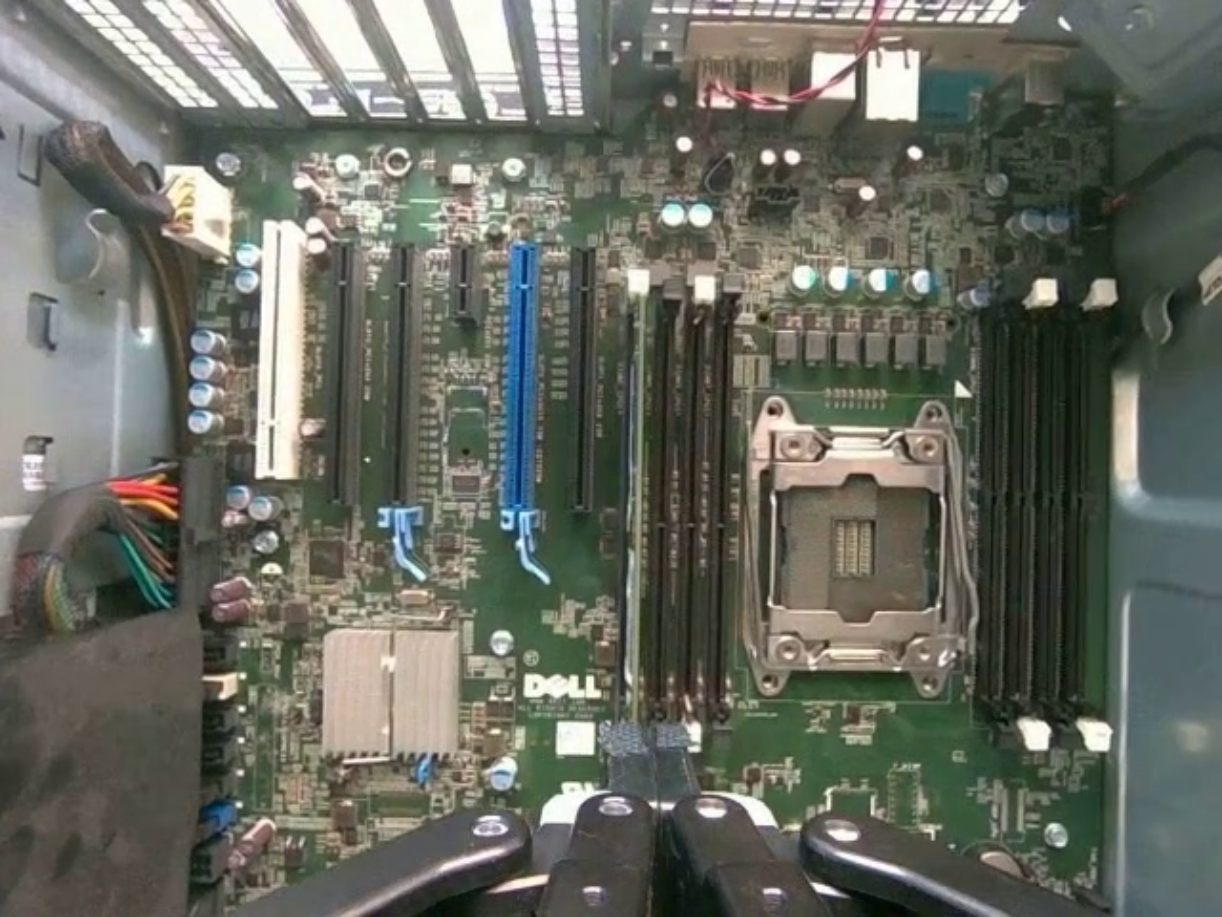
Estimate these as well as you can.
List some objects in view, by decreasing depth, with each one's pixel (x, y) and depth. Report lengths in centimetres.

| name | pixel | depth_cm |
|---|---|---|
| black PCIe slot | [720, 459] | 26.1 |
| black PCIe slot | [659, 484] | 26.1 |
| black PCIe slot | [692, 614] | 25.9 |
| black PCIe slot | [1051, 604] | 25.9 |
| green motherboard | [575, 411] | 25.9 |
| black RAM slot | [986, 648] | 25.8 |
| black PCIe slot | [583, 306] | 25.7 |
| black RAM slot | [464, 274] | 25.4 |
| black PCIe slot | [346, 298] | 25.3 |
| black PCIe slot | [405, 318] | 25.3 |
| blue PCIe slot | [518, 512] | 25.2 |
| white PCI slot | [283, 245] | 24.9 |
| multicolored wire bundle | [142, 511] | 22.9 |

